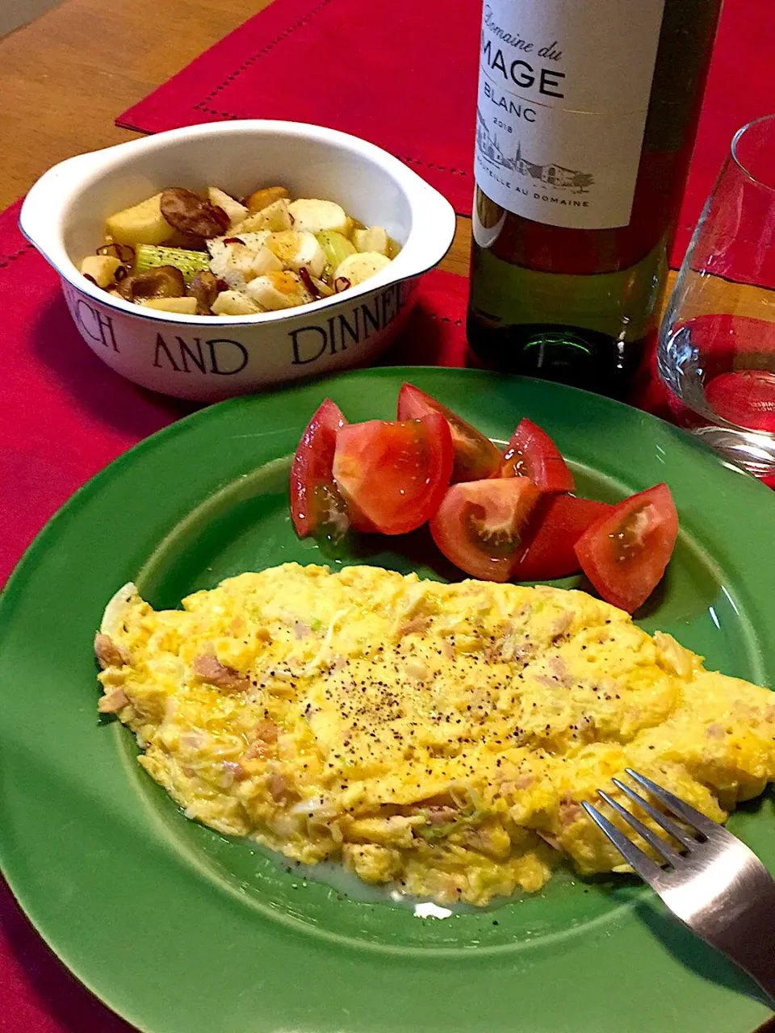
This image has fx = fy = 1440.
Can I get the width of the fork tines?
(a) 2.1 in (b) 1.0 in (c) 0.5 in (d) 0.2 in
b
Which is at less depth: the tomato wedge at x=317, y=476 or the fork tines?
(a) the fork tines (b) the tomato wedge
a
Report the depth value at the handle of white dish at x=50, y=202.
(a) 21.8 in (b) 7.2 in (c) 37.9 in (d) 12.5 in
a
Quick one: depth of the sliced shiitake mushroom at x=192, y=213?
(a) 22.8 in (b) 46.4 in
a
